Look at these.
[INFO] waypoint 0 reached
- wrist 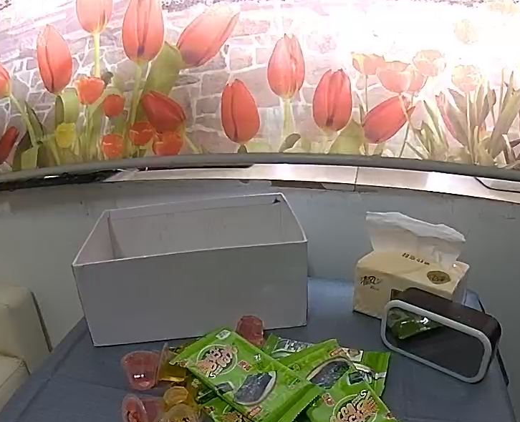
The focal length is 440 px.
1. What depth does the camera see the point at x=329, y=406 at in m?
Roughly 0.391 metres.
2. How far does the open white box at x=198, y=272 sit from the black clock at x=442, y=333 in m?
Roughly 0.290 metres.
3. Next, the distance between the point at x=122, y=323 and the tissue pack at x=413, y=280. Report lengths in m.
Roughly 0.369 metres.
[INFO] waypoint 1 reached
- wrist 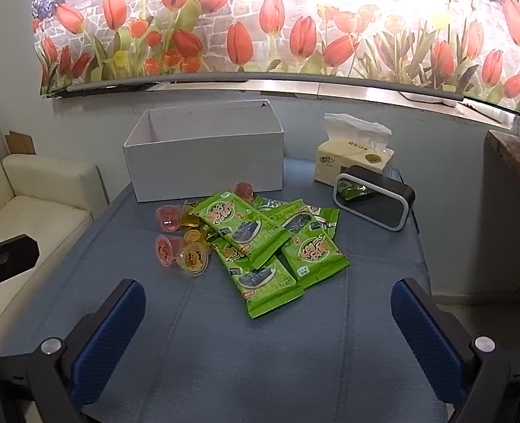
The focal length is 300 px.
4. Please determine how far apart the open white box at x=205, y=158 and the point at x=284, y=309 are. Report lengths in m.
Roughly 0.290 metres.
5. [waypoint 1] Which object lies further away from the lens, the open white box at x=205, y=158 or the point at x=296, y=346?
The open white box at x=205, y=158.
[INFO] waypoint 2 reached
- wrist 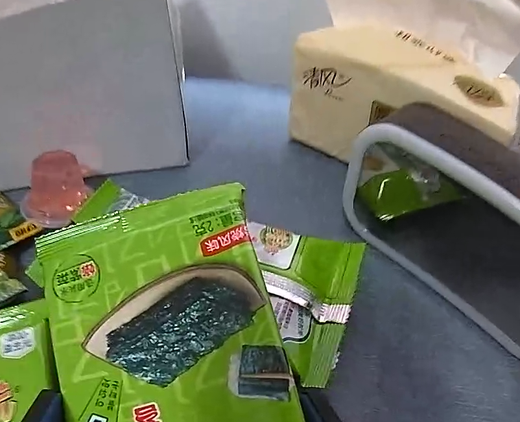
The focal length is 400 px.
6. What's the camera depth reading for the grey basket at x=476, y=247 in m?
Roughly 0.199 metres.
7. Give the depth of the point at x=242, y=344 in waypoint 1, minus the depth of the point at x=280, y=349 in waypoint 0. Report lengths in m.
-0.168 metres.
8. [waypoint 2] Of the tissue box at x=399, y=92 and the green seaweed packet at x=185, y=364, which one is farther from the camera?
The tissue box.
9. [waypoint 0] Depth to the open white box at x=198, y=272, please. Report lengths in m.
Roughly 0.516 metres.
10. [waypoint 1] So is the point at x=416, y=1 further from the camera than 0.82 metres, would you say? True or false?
False.
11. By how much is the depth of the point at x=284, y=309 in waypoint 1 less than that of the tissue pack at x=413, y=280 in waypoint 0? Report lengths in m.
0.155 metres.
